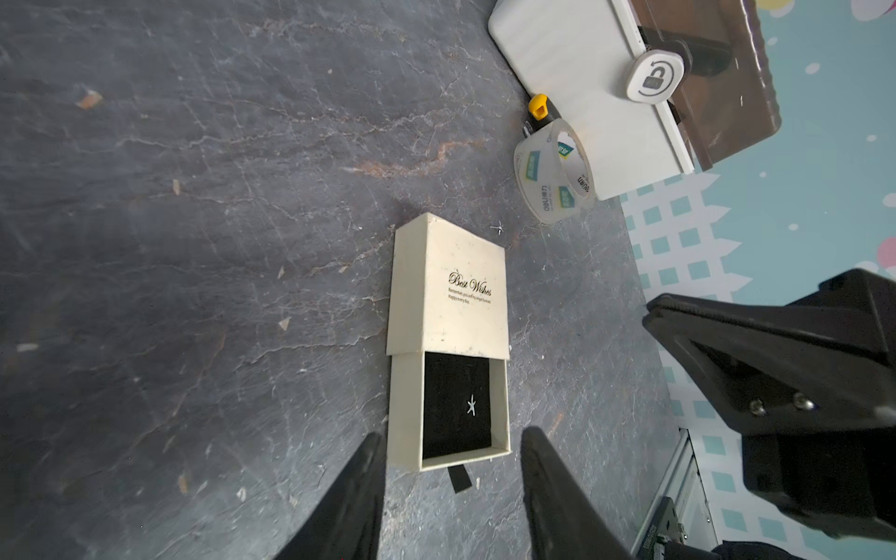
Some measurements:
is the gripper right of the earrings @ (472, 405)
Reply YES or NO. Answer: NO
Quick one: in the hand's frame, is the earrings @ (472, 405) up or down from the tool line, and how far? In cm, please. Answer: 7.6 centimetres down
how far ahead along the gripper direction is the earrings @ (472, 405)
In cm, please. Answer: 8.3 centimetres
